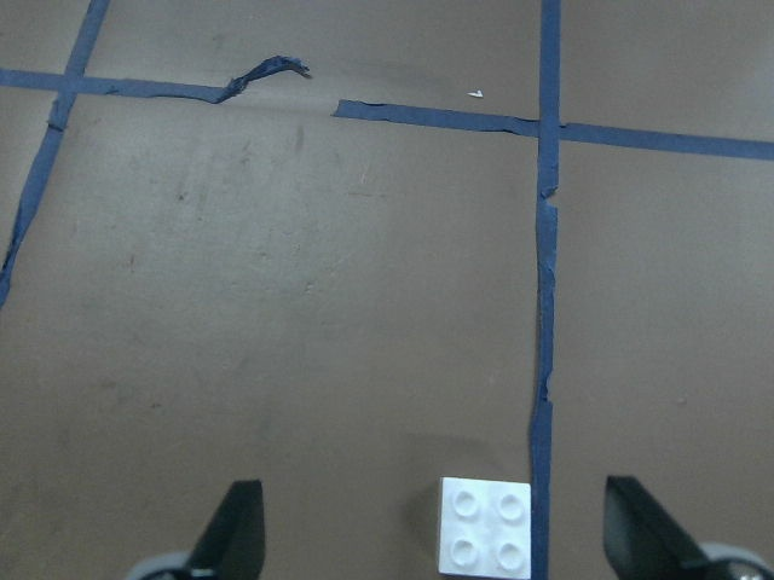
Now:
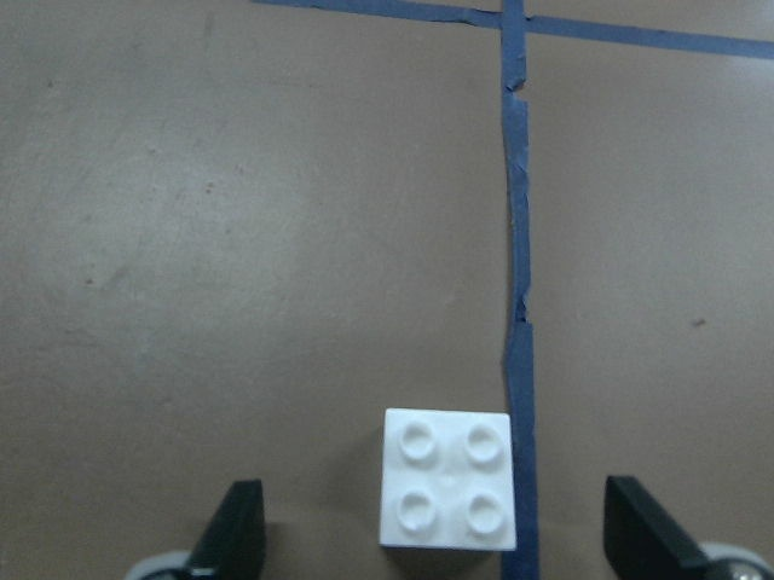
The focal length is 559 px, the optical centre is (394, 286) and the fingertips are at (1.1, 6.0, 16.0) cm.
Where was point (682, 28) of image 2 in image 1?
[697, 132]
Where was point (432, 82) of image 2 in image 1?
[480, 190]
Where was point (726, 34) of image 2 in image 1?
[735, 136]
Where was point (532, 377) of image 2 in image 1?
[550, 446]
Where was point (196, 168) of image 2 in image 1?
[296, 269]
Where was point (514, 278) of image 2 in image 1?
[540, 365]
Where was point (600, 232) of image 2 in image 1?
[610, 325]
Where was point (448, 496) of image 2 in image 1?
[486, 542]
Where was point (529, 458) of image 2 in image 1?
[544, 508]
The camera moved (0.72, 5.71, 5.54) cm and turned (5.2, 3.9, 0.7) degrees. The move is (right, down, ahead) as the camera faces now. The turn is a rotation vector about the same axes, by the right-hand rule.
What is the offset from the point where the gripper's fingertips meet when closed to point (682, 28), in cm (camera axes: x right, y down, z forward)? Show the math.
Match in image 1: (697, 132)
Lens distortion: small
Without the rotation = (697, 132) rotated by (-5.2, -3.9, -0.7) degrees = (642, 186)
Shift in y = 186 - 28 = 158 px
Pixels from centre = 186 - 286 = -100 px
Depth = (focal length * move down - pixels from centre * move ahead) / shift = (559 * 5.71 - (-100) * 5.54) / 158 = (3191.89 - (-554)) / 158 = 3745.89 / 158 = 23.7 cm
Right of the camera = (x - centre x) * depth / focal length = (682 - 394) * 23.7 / 559 = 12.2 cm
Down from the camera = (y - centre y) * depth / focal length = (28 - 286) * 23.7 / 559 = -10.9 cm
From the fingertips = (right, down, depth) - fingertips = (12.2, -10.9, 23.7) - (1.1, 6.0, 16.0) = (11.1, -16.9, 7.7) cm
Between the fingers? no
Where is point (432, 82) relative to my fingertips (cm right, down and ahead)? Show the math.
Match in image 1: (480, 190)
Lens distortion: small
Without the rotation = (480, 190) rotated by (-5.2, -3.9, -0.7) degrees = (440, 241)
Shift in y = 241 - 82 = 159 px
Pixels from centre = 241 - 286 = -45 px
Depth = (focal length * move down - pixels from centre * move ahead) / shift = (559 * 5.71 - (-45) * 5.54) / 159 = (3191.89 - (-249.3)) / 159 = 3441.19 / 159 = 21.6 cm
Right of the camera = (x - centre x) * depth / focal length = (432 - 394) * 21.6 / 559 = 1.5 cm
Down from the camera = (y - centre y) * depth / focal length = (82 - 286) * 21.6 / 559 = -7.9 cm
From the fingertips = (right, down, depth) - fingertips = (1.5, -7.9, 21.6) - (1.1, 6.0, 16.0) = (0.4, -13.9, 5.6) cm
Between the fingers? no
